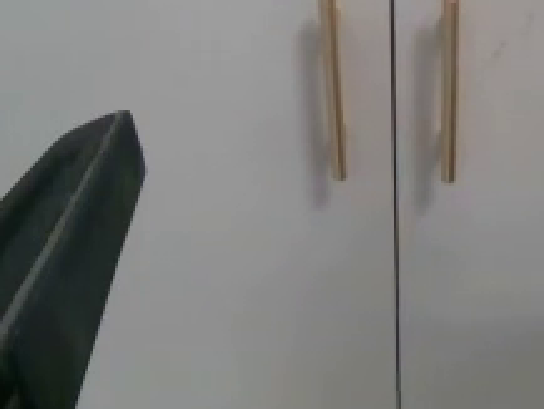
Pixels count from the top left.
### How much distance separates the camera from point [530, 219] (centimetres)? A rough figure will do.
61 cm or so.

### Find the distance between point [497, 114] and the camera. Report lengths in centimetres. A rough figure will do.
It's 56 cm away.

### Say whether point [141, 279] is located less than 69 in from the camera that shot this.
yes

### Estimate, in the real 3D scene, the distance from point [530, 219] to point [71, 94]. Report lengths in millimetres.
Roughly 352 mm in a straight line.

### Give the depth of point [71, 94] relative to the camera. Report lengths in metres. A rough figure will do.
I'd estimate 0.61 m.

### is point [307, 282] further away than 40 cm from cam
yes

